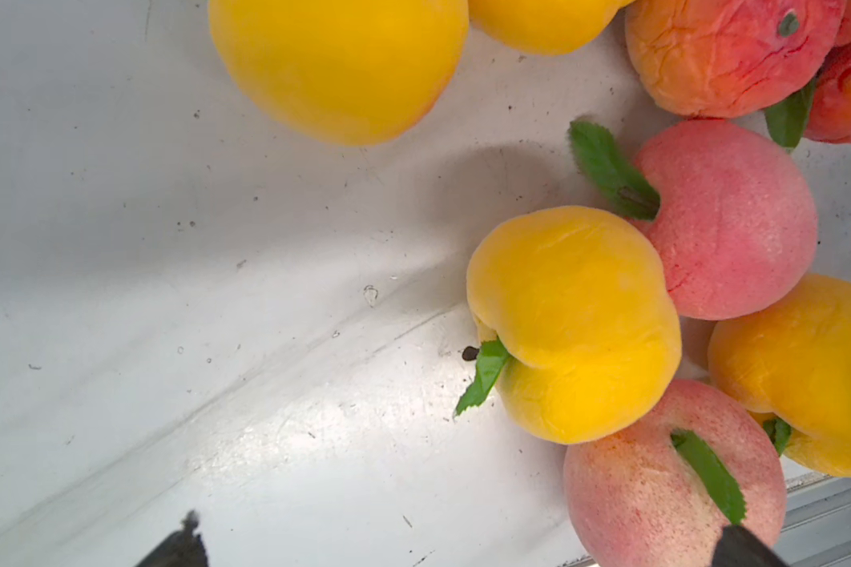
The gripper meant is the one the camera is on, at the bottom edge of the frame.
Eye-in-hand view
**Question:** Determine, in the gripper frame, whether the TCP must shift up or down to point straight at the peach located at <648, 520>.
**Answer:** You'd move down.

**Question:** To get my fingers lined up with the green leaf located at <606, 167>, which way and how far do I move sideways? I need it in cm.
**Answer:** From here, 6.9 cm to the right.

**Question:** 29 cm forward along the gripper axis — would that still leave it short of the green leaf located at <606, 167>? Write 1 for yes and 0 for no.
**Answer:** 0

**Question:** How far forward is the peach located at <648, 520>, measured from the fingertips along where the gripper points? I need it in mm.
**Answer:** 60 mm forward.

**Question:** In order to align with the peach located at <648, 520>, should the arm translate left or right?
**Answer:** Hmm, right.

